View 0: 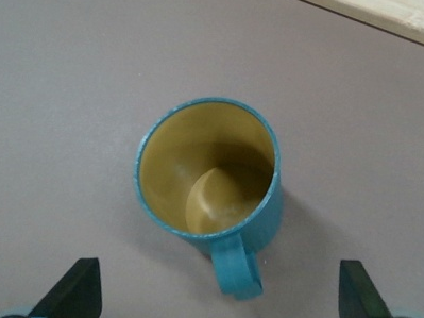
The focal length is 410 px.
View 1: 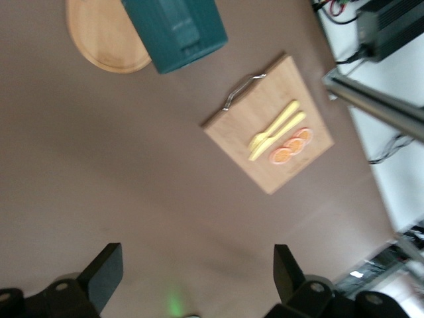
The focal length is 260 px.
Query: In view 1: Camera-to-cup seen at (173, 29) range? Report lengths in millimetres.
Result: 211 mm.
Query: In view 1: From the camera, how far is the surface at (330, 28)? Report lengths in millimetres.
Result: 553 mm.
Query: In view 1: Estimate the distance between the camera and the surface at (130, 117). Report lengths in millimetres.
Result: 505 mm.
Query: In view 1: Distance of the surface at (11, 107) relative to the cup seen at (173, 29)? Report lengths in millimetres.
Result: 374 mm.
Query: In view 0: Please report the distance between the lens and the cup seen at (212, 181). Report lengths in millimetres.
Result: 328 mm.
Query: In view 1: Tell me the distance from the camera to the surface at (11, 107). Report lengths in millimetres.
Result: 426 mm.
